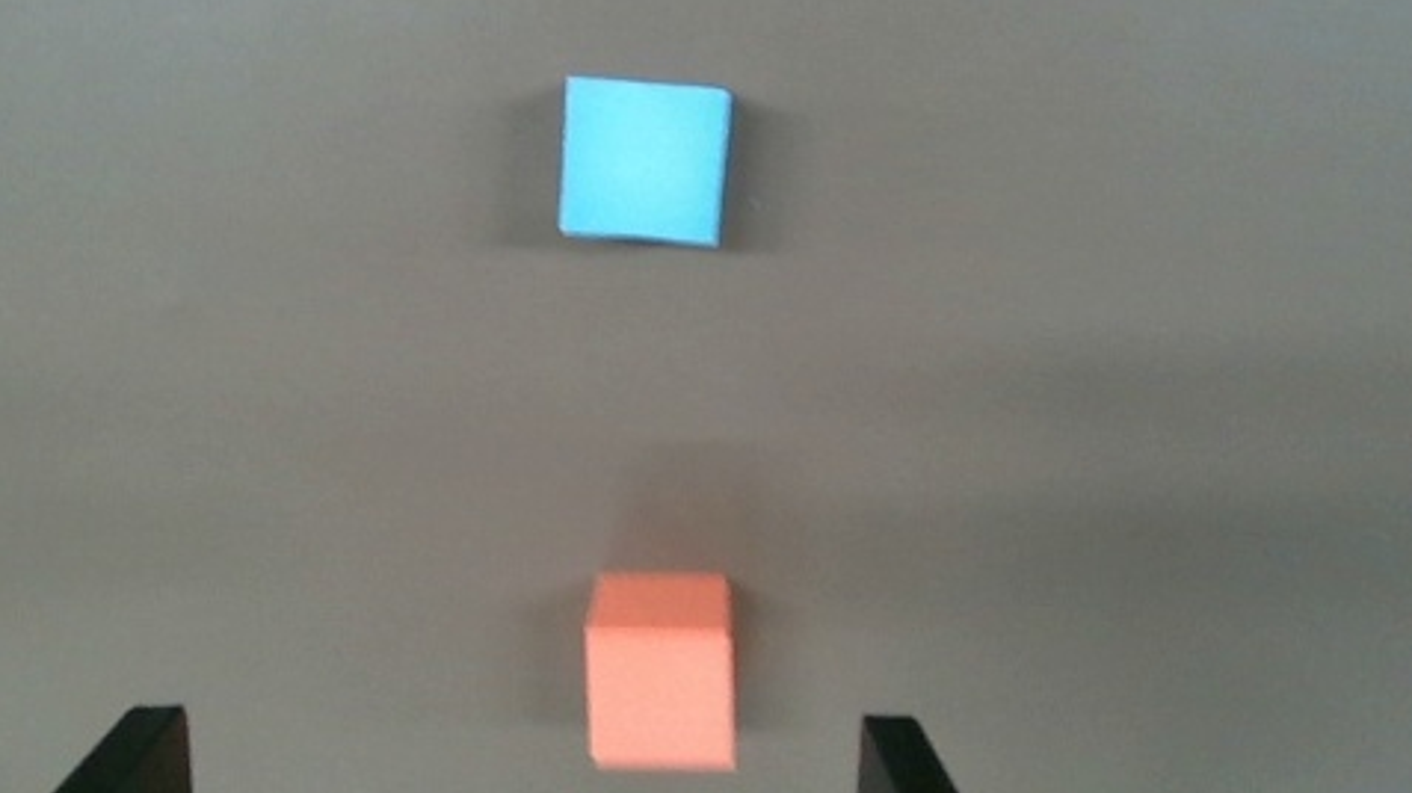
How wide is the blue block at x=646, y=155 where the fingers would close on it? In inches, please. Approx. 2.6 in
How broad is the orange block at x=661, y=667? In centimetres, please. Approx. 6.4 cm
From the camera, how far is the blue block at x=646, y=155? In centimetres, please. Approx. 44.6 cm
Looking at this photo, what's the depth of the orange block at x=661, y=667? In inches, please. Approx. 19.1 in
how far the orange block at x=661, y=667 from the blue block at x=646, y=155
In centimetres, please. Approx. 21.5 cm
